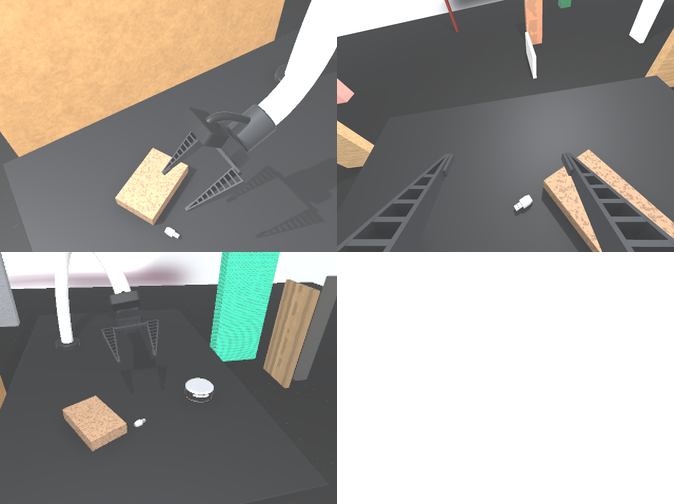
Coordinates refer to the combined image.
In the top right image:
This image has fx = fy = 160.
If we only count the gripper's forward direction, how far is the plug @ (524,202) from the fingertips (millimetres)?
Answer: roughly 79 mm
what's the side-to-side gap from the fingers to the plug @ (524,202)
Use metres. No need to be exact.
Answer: right: 0.03 m
